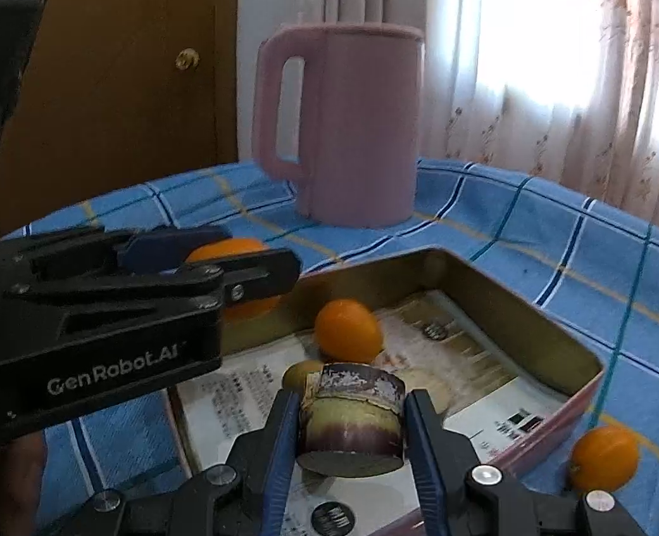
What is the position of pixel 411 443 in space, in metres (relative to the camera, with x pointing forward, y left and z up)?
(0.097, -0.022, -0.048)

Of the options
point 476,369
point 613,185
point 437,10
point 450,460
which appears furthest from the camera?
point 613,185

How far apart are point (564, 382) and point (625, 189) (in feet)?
4.902

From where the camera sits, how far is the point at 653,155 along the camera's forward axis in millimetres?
1157

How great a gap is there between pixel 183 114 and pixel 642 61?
1580mm

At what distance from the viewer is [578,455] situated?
14.2 cm

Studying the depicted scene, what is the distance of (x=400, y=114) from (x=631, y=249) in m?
0.272

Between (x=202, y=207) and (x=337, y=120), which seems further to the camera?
(x=202, y=207)

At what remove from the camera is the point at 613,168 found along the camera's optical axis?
1.108m

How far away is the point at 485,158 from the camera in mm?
1095

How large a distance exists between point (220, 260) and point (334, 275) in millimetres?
113

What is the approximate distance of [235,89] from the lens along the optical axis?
967 mm

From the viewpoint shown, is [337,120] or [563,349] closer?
[563,349]

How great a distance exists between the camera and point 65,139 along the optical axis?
809 mm

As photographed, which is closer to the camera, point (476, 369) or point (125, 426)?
point (125, 426)

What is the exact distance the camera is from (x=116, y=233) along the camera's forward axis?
155 mm

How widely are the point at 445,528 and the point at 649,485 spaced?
0.600ft

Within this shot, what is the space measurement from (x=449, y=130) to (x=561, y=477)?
1009mm

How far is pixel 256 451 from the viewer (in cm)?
8.4

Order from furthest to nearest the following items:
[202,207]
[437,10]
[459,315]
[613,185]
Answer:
[613,185] > [437,10] > [202,207] > [459,315]

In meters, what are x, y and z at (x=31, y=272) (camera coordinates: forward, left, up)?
(0.106, 0.104, 0.001)

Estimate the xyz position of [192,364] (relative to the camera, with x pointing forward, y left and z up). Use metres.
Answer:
(0.091, 0.034, -0.023)

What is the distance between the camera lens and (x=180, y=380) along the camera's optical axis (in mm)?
89
